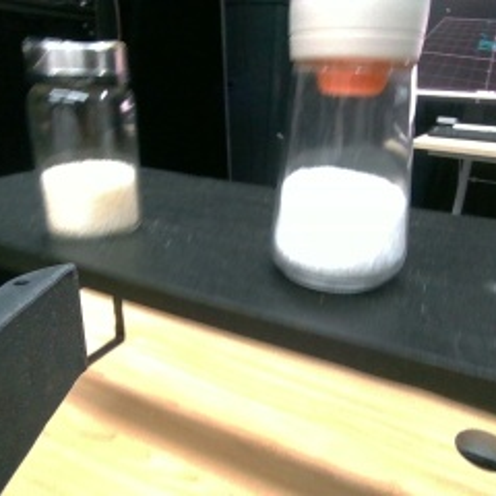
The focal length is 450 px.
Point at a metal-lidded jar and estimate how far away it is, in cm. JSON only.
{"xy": [83, 141], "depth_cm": 23.2}
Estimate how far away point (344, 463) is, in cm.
30.9
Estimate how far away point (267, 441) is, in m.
0.33
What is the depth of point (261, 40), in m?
1.58
